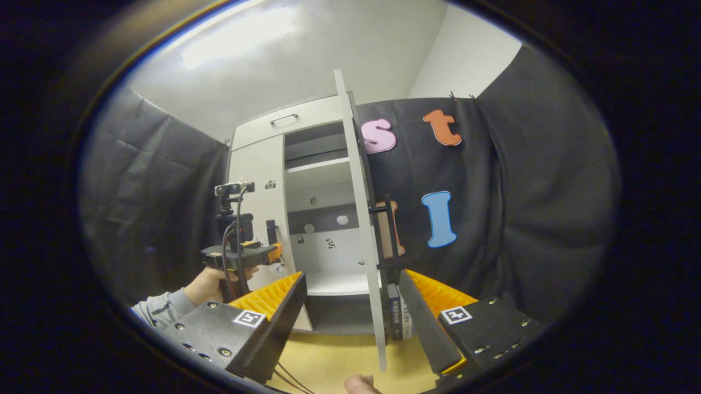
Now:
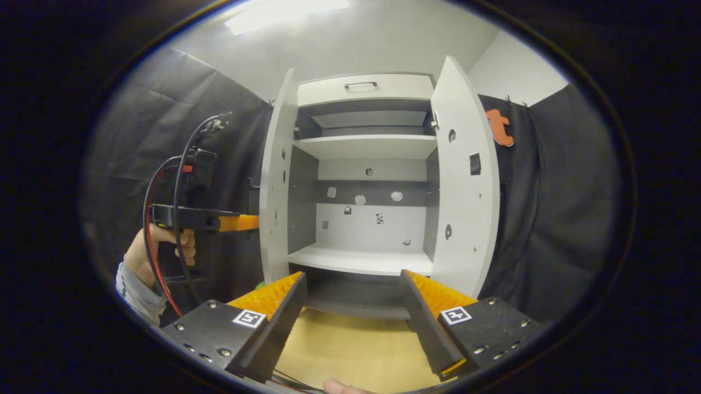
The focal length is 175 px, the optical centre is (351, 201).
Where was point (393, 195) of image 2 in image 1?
[339, 219]
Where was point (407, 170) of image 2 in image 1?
[347, 193]
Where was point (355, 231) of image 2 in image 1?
[311, 258]
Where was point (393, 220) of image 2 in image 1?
[343, 243]
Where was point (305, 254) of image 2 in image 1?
hidden
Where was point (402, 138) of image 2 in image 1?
[324, 164]
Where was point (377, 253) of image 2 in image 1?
[335, 277]
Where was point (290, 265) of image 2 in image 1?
hidden
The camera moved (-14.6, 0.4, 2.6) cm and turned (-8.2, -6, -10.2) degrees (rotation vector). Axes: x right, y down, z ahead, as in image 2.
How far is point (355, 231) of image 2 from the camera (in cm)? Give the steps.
In image 1: (311, 258)
Lens distortion: too large to triangulate
Estimated depth ≈ 68.8 cm
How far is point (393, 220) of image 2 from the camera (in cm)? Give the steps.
In image 1: (343, 243)
Lens distortion: too large to triangulate
Estimated depth ≈ 66.5 cm
